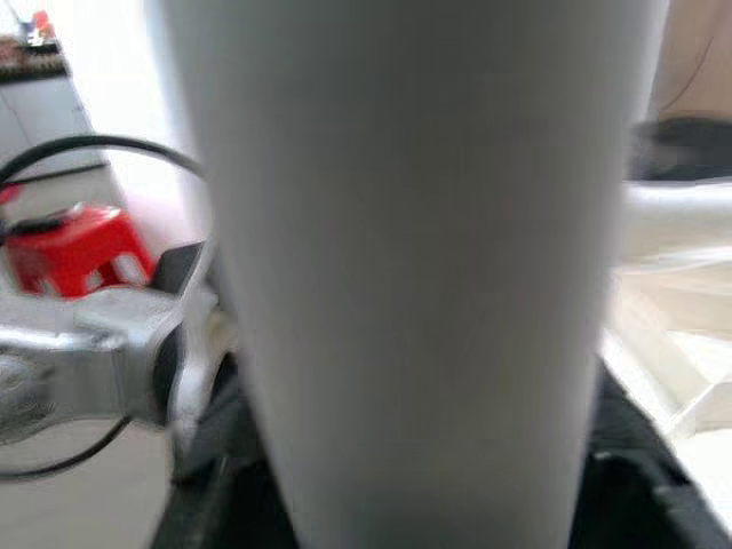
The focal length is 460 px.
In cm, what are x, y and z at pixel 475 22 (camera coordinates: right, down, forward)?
(0.9, -2.0, 3.8)

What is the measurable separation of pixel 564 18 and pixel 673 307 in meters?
0.342

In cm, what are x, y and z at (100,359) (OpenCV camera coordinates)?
(-10.4, 3.5, 18.3)

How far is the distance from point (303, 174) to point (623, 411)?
58 mm

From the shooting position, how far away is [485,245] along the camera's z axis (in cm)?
4.6

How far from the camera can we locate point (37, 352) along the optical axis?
183mm

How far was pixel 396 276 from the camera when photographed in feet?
0.156

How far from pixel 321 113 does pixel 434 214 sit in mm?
14

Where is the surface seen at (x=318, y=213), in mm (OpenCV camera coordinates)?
(-5, -6, 46)

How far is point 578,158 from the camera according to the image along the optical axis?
1.75 inches

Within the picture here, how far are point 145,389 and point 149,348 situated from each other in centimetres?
1.9

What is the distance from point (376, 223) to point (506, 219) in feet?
0.041

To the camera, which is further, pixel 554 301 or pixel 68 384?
pixel 68 384

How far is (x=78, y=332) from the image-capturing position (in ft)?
0.614

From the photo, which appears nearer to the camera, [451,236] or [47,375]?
[451,236]

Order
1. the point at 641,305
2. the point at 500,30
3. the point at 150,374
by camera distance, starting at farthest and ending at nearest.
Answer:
the point at 641,305, the point at 150,374, the point at 500,30

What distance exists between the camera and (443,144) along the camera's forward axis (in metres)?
0.042

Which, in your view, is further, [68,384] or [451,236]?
[68,384]

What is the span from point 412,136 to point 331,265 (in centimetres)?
1.5

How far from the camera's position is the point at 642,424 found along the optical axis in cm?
6.7

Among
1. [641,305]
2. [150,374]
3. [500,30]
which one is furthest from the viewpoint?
[641,305]

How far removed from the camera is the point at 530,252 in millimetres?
47

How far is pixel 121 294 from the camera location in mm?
209
